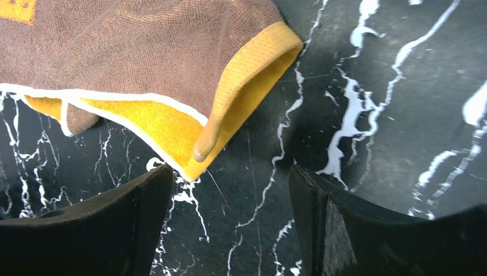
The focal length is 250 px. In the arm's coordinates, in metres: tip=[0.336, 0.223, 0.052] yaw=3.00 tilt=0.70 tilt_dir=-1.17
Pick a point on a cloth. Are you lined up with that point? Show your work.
Cloth: at (169, 66)
Spot straight below the gripper: (252, 150)
Gap right in the picture ≈ -0.053 m
Gap up in the picture ≈ 0.059 m
Picture right, in the arm's axes = (cos(yaw), sin(yaw)) = (cos(3.00), sin(3.00)) = (-0.990, 0.141)
Picture up, in the arm's axes = (-sin(yaw), cos(yaw)) = (-0.141, -0.990)
Move = gap right × picture right + gap up × picture up = -0.053 × (-0.990, 0.141) + 0.059 × (-0.141, -0.990) = (0.044, -0.066) m
Target = tip + move = (0.336, 0.223) + (0.044, -0.066) = (0.380, 0.157) m
Distance to move = √(0.044² + (-0.066)²) = 0.079 m
Lined up (within 0.02 m)? 0.079 ≥ 0.02, so no
